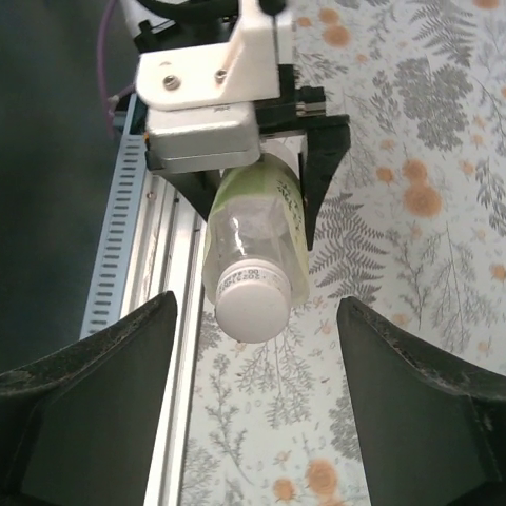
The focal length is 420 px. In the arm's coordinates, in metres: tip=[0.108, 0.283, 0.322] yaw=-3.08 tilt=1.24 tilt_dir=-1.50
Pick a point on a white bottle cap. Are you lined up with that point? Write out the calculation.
White bottle cap: at (253, 306)
Spot straight below the gripper: (255, 310)
Gap right in the picture: about -0.001 m
Gap up in the picture: about 0.002 m
Picture right, in the arm's axes = (cos(yaw), sin(yaw)) = (cos(-3.08), sin(-3.08)) = (-0.998, -0.062)
Picture up, in the arm's axes = (-sin(yaw), cos(yaw)) = (0.062, -0.998)
Move = gap right * picture right + gap up * picture up = -0.001 * (-0.998, -0.062) + 0.002 * (0.062, -0.998) = (0.001, -0.002) m
New position = tip + move = (0.108, 0.283) + (0.001, -0.002) = (0.109, 0.281) m
Length of the move = sqrt(0.001^2 + (-0.002)^2) = 0.002 m
Lined up (within 0.02 m)? 0.002 < 0.02, so yes
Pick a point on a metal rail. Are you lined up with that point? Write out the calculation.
Metal rail: at (158, 265)
Spot straight below the gripper: (255, 310)
Gap right in the picture: about -0.120 m
Gap up in the picture: about 0.126 m
Picture right, in the arm's axes = (cos(yaw), sin(yaw)) = (cos(-3.08), sin(-3.08)) = (-0.998, -0.062)
Picture up, in the arm's axes = (-sin(yaw), cos(yaw)) = (0.062, -0.998)
Move = gap right * picture right + gap up * picture up = -0.120 * (-0.998, -0.062) + 0.126 * (0.062, -0.998) = (0.128, -0.118) m
New position = tip + move = (0.108, 0.283) + (0.128, -0.118) = (0.236, 0.165) m
Length of the move = sqrt(0.128^2 + (-0.118)^2) = 0.174 m
Lined up (within 0.02 m)? 0.174 >= 0.02, so no
